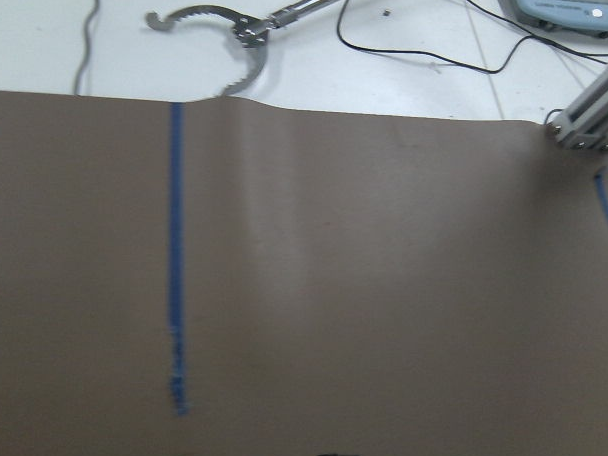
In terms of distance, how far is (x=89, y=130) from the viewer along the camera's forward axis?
1.241ft

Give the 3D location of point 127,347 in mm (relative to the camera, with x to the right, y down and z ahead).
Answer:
(-119, 81, 313)

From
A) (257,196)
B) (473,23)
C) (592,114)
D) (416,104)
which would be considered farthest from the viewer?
(473,23)

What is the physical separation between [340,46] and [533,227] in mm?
353

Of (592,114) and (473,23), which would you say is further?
(473,23)

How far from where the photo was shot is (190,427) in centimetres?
30.0

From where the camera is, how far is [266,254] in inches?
14.19

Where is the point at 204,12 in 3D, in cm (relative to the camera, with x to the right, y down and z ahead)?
(-12.7, -27.5, 59.5)

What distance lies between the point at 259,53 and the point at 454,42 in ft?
0.936

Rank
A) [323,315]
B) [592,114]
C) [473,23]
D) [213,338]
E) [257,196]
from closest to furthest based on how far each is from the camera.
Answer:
[213,338]
[323,315]
[257,196]
[592,114]
[473,23]

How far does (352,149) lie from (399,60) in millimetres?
275

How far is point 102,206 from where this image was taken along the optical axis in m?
0.353

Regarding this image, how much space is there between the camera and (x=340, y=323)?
0.347 meters

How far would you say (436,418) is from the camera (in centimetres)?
32.9

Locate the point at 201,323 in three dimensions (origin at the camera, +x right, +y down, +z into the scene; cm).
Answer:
(-7.3, 6.8, 32.9)

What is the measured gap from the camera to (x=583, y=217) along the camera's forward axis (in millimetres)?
431

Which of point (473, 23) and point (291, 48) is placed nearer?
point (291, 48)

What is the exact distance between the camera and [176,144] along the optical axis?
388 millimetres

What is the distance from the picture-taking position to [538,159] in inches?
17.76

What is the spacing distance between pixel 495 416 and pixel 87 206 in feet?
1.113

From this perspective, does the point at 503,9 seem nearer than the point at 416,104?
No

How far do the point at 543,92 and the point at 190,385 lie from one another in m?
0.606

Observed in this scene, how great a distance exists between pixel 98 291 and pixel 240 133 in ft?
0.567
